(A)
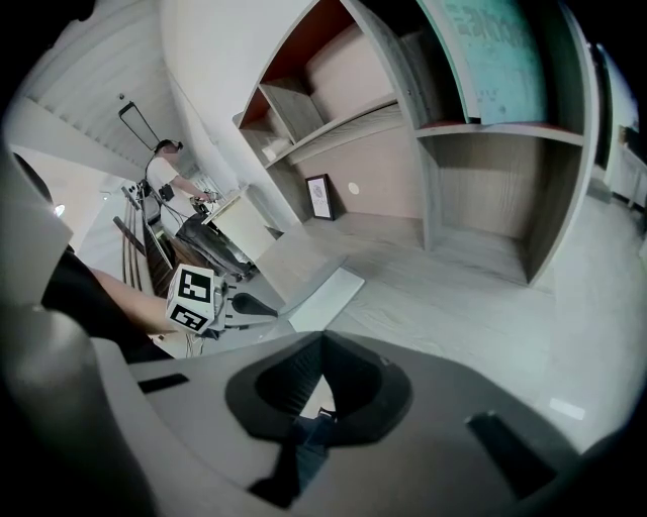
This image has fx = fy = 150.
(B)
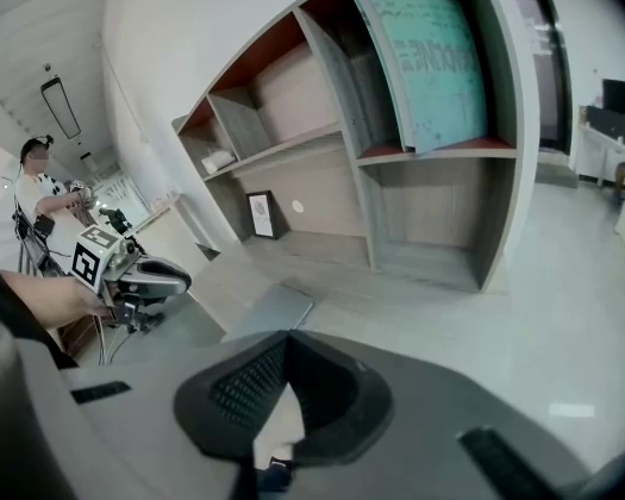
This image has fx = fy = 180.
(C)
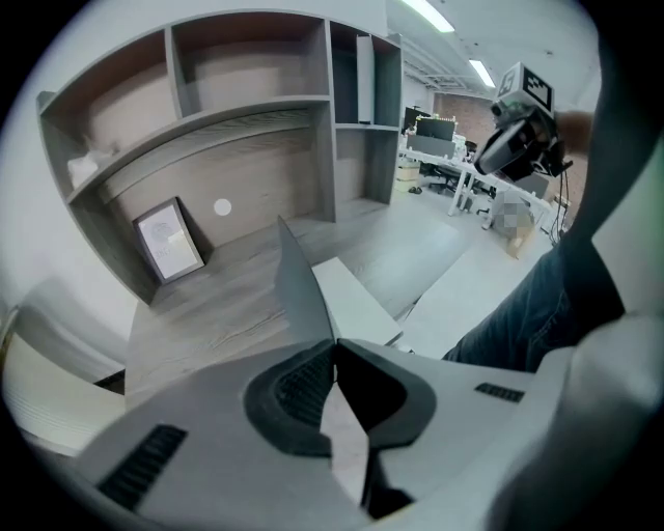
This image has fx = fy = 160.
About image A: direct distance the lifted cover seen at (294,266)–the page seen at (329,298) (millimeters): 234
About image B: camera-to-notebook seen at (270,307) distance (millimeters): 453
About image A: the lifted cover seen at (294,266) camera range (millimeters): 571
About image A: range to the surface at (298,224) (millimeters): 824
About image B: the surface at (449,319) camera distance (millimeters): 298
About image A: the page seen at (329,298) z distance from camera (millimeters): 387
